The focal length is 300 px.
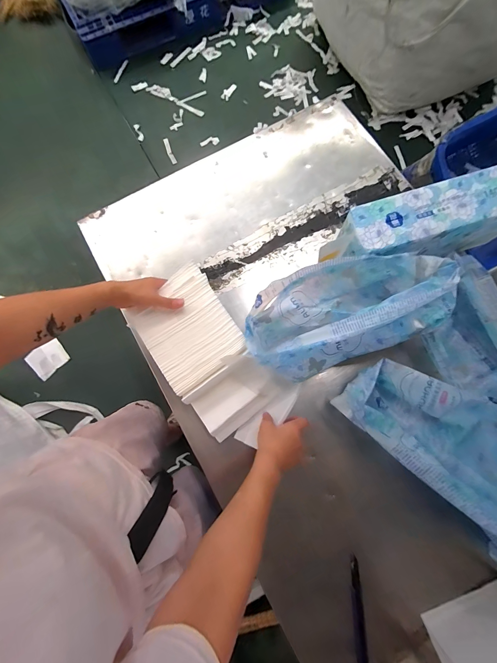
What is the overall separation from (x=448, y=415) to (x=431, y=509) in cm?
26.3

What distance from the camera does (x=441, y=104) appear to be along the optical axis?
1.590 m

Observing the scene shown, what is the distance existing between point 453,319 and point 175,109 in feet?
6.048

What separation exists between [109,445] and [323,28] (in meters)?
2.390

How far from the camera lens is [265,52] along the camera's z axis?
1747 millimetres

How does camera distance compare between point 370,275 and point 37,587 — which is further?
point 370,275

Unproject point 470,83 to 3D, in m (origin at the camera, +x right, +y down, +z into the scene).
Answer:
(1.133, -1.263, 1.507)

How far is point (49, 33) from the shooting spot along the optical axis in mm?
1741

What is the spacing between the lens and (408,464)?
0.448 metres

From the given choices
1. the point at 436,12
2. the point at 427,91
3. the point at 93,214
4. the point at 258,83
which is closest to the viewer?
the point at 93,214

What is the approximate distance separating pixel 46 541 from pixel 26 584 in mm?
33

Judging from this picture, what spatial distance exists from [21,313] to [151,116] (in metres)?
1.850

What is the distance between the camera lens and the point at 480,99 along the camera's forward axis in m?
1.597

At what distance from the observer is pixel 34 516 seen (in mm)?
227

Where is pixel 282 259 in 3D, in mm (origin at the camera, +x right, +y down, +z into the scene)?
(75, -161, 659)

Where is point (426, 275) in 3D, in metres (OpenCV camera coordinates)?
(0.297, -0.094, 0.493)

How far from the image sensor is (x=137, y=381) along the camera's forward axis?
1.408 metres

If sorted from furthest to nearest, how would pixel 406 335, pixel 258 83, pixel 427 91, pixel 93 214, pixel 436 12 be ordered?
1. pixel 258 83
2. pixel 427 91
3. pixel 436 12
4. pixel 93 214
5. pixel 406 335

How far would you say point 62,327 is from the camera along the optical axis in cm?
42.3

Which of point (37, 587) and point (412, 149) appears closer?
point (37, 587)

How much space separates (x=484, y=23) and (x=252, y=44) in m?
1.161

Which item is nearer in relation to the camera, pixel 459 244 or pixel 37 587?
pixel 37 587

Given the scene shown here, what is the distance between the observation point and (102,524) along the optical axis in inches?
13.09
